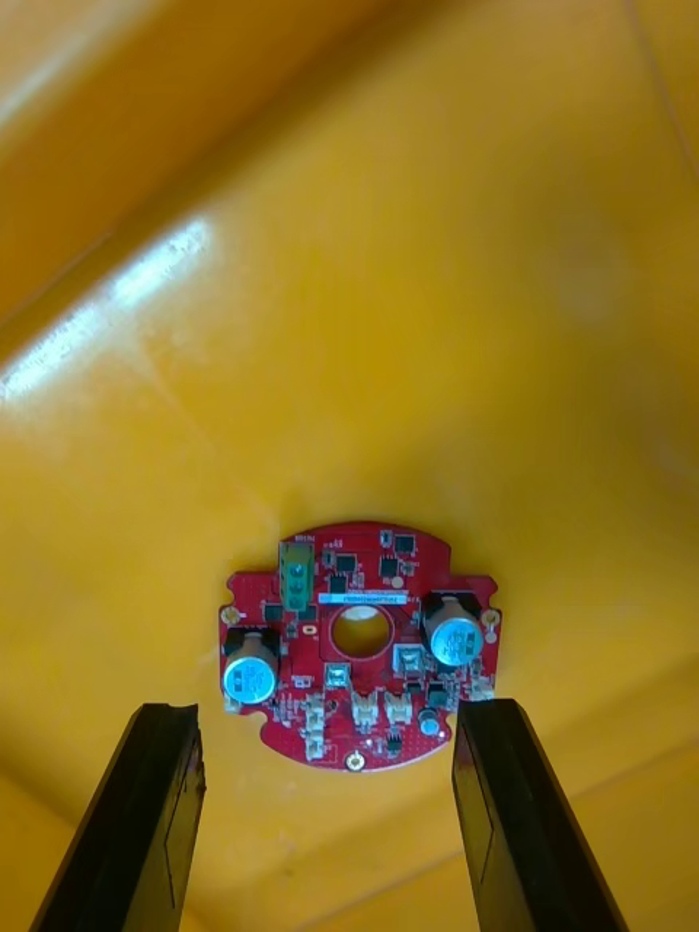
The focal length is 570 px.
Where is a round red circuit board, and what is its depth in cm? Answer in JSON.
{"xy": [360, 644], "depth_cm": 18.9}
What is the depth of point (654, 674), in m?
0.21
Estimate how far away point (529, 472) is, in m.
0.17
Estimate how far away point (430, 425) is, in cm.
16.7
